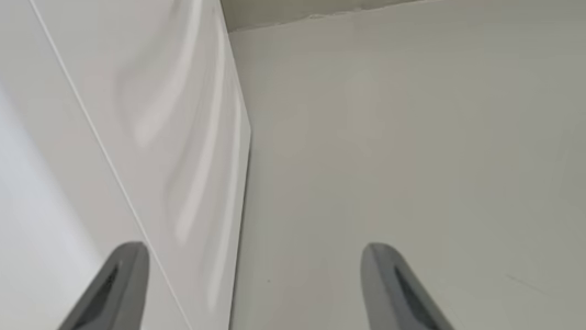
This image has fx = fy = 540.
Q1. How far would I have to move to get from the surface at column 468, row 191 to the surface at column 183, row 185 in a straight line, in millimeters?
A1. 342 millimeters

Q2. Report the depth difference of the surface at column 183, row 185 with respect to the surface at column 13, row 154. (in millimeters)
A2. 195 millimeters

Q3. What distance is the surface at column 440, row 154 from the camera at, in millimeters?
A3. 666 millimeters

Q4. depth of the surface at column 180, row 10
(in millimeters)
A4. 456 millimeters

